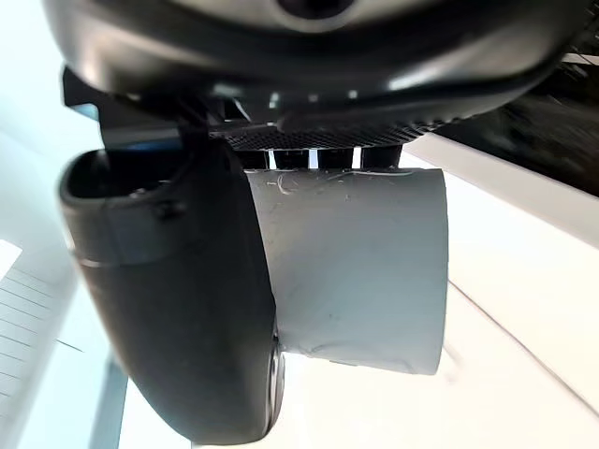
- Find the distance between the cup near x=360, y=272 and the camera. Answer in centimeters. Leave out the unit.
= 8
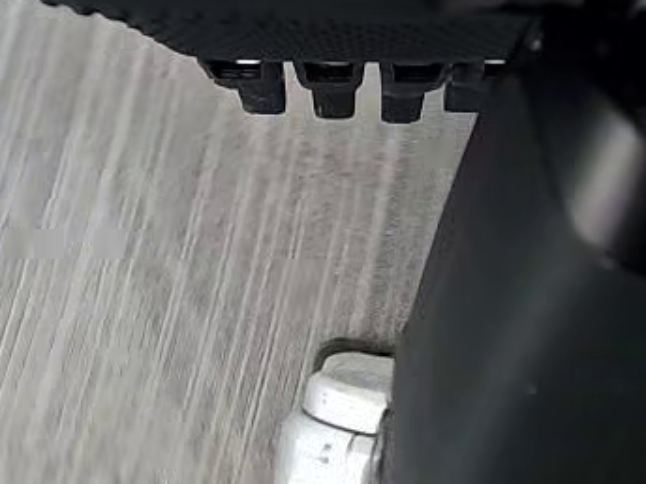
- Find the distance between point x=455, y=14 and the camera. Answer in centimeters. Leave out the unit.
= 6
